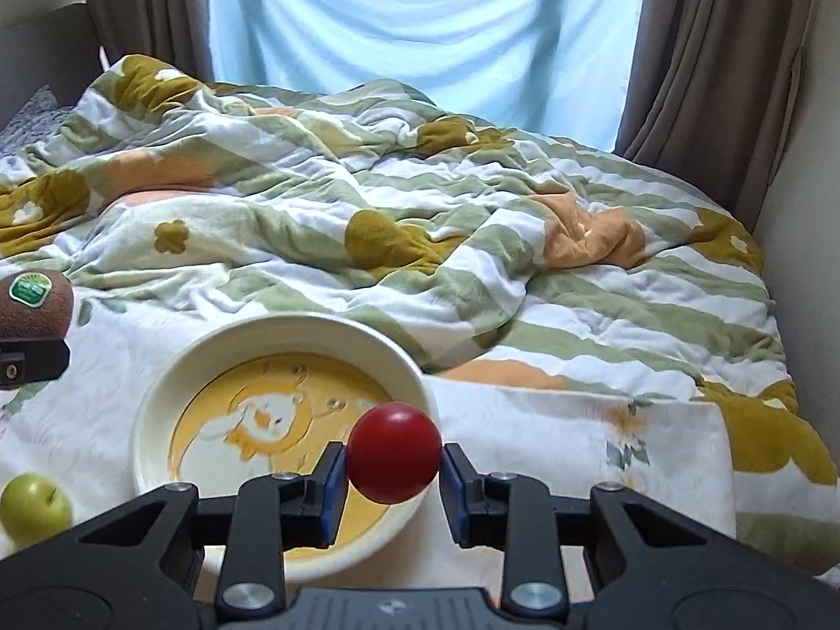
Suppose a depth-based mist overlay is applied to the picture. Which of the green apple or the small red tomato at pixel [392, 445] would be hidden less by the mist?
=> The small red tomato.
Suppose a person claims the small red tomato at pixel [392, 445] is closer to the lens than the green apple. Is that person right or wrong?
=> Right.
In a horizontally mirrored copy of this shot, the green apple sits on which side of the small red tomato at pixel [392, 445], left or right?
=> Right.
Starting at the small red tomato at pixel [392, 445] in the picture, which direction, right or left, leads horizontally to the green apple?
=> Left.
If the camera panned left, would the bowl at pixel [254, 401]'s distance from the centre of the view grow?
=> No.
